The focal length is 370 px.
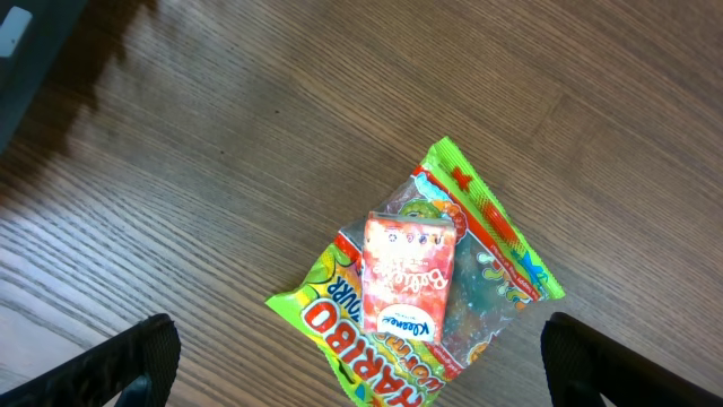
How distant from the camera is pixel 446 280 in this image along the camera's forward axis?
208 millimetres

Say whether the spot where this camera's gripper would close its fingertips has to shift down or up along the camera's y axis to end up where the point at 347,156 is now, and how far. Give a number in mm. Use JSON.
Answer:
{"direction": "up", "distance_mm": 66}

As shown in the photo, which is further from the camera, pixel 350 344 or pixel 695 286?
pixel 695 286

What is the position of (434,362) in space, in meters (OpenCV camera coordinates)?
(0.048, 0.106, 0.245)

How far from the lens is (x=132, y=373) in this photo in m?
0.08

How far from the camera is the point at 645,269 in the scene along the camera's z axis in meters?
0.28

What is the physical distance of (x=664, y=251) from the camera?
0.28 meters

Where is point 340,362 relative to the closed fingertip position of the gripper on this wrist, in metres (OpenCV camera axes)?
(-0.014, 0.074, 0.153)

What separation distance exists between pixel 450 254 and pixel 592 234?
141 mm

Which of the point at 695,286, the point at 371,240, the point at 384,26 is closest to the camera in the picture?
the point at 371,240

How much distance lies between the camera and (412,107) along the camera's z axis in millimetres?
250

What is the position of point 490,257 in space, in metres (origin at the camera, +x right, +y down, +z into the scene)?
(0.082, 0.034, 0.235)

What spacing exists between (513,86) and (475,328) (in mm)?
167

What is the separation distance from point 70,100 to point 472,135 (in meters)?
0.27

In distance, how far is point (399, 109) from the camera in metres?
0.25

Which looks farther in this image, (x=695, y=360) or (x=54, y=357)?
(x=695, y=360)

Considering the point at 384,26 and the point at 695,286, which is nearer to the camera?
the point at 384,26

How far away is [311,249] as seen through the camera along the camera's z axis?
260 mm

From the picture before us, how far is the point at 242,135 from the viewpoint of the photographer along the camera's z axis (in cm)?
24.5

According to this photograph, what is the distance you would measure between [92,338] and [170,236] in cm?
9.5

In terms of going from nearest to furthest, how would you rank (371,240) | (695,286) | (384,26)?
(371,240) → (384,26) → (695,286)

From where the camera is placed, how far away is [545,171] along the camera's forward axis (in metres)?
0.26

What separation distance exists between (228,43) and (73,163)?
13.0 centimetres

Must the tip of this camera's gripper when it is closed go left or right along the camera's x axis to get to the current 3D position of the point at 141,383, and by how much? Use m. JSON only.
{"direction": "left", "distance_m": 0.049}

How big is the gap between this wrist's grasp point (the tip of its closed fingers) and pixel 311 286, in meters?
0.15

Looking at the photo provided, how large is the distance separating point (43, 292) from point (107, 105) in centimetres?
13.8

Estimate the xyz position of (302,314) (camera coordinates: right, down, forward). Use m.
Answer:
(-0.040, 0.072, 0.239)
